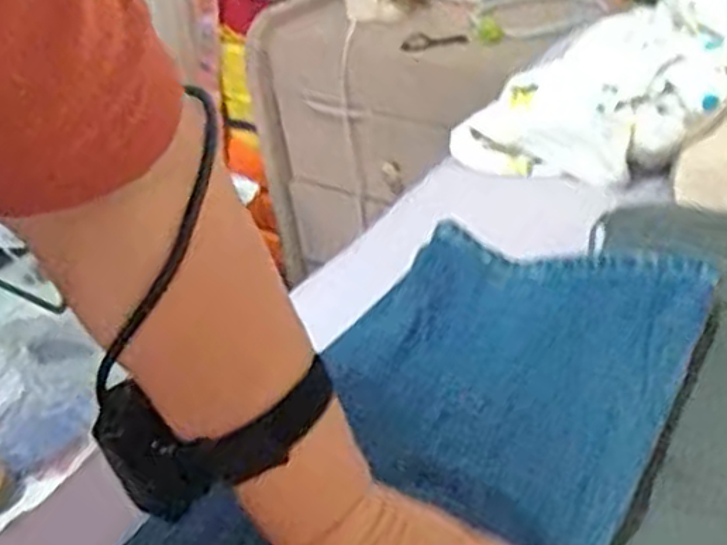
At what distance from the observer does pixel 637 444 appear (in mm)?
497

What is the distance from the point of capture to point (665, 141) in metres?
0.73

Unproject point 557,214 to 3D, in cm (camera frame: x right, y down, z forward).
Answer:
(16.5, -4.9, 78.0)

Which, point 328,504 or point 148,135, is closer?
point 148,135

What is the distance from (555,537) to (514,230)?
0.38m

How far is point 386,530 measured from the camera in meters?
0.45

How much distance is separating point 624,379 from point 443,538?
6.13 inches

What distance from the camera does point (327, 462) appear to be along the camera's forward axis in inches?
17.22

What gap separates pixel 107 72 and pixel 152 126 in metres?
0.03

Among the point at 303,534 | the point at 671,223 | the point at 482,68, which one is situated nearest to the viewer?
the point at 303,534

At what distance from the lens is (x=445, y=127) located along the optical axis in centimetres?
111.8

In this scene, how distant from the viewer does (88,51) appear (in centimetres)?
29.6

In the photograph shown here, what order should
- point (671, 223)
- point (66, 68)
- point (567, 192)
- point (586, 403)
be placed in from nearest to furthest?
point (66, 68)
point (586, 403)
point (671, 223)
point (567, 192)

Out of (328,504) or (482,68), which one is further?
(482,68)

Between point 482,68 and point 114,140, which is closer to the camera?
point 114,140

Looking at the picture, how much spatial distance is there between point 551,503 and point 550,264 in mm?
196

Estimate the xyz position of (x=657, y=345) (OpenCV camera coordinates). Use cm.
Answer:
(17.4, 4.3, 54.1)

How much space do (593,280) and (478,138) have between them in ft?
0.82

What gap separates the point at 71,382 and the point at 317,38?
566 mm

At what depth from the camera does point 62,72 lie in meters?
0.29

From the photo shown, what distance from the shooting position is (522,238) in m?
0.80

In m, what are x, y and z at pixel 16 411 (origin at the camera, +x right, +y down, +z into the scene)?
(-0.456, 0.183, 1.255)

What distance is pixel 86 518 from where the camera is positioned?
0.56 metres
